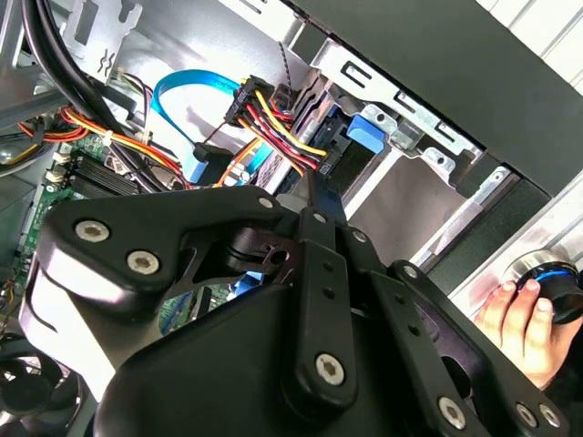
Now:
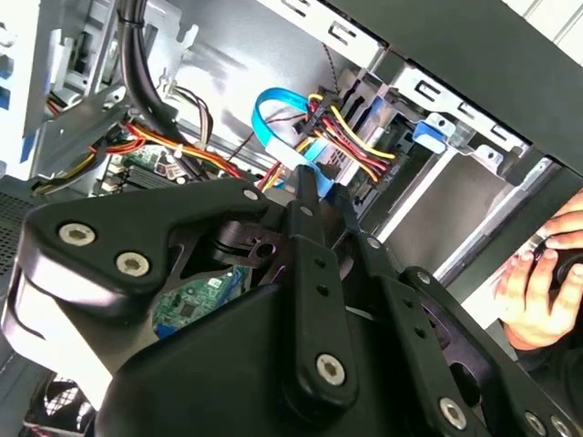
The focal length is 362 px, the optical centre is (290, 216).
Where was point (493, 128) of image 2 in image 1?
[437, 126]
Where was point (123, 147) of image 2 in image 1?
[66, 134]
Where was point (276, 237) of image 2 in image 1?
moved
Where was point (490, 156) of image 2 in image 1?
[440, 161]
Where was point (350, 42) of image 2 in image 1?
[262, 10]
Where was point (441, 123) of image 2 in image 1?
[379, 117]
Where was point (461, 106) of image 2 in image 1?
[398, 96]
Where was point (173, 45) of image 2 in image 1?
[115, 26]
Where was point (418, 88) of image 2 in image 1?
[345, 71]
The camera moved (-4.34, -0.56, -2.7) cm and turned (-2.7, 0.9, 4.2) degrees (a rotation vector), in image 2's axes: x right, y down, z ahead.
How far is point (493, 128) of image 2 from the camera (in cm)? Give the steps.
Match in image 1: (437, 126)
Lens distortion: small
Without the rotation = (437, 126) rotated by (2.7, -0.9, -4.2) degrees = (425, 98)
Disparity in x = 425 - 493 = -68 px
Pixels from centre = 425 - 290 = 135 px
Depth = (focal length * move right - pixels from centre * move ahead) / disparity = (362 * (-4.34) - 135 * (-2.7)) / (-68) = (-1571.08 - (-364.5)) / (-68) = -1206.58 / (-68) = 17.7 cm
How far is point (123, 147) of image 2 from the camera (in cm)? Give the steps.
Match in image 1: (66, 134)
Lens distortion: small
Without the rotation = (66, 134) rotated by (2.7, -0.9, -4.2) degrees = (49, 132)
Disparity in x = 49 - 123 = -74 px
Pixels from centre = 49 - 290 = -241 px
Depth = (focal length * move right - pixels from centre * move ahead) / disparity = (362 * (-4.34) - (-241) * (-2.7)) / (-74) = (-1571.08 - 650.7) / (-74) = -2221.78 / (-74) = 30.0 cm
